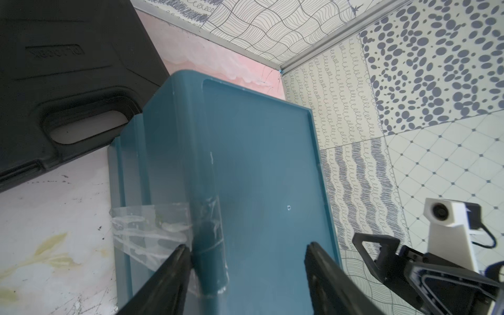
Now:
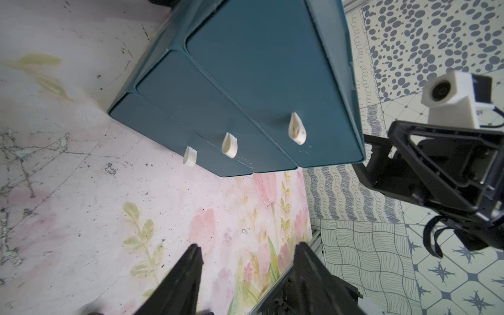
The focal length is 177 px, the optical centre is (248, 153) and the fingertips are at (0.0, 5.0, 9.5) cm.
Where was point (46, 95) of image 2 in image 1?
[59, 272]
